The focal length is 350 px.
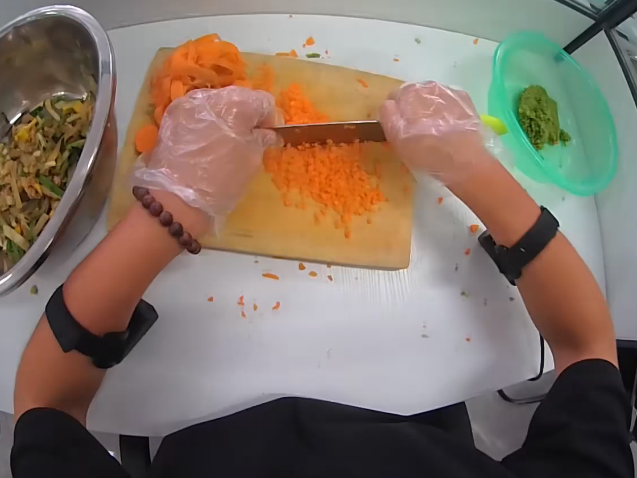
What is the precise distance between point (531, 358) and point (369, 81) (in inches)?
15.63

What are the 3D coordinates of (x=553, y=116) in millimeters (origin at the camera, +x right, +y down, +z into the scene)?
(337, -176, 400)

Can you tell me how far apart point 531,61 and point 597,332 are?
382mm

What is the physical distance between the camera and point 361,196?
346 mm

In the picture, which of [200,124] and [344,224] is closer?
[200,124]

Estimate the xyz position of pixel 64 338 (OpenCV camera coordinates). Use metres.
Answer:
(-0.186, 0.074, 0.197)

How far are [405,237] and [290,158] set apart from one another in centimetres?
14.2

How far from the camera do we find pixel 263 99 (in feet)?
0.849

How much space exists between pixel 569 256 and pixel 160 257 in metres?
0.343

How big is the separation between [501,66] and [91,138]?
43.5 cm

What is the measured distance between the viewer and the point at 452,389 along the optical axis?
13.83 inches

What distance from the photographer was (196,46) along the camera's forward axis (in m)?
0.301

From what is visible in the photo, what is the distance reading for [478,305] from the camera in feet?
1.214

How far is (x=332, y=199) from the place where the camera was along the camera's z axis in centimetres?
34.0

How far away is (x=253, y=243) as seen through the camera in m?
0.332

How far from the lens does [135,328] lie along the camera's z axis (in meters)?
0.285

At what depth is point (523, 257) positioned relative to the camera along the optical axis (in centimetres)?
28.0

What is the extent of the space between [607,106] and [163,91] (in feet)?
1.917

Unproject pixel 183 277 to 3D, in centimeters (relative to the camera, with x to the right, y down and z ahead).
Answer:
(-13.7, 4.0, 33.4)

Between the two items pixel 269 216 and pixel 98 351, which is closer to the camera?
pixel 98 351
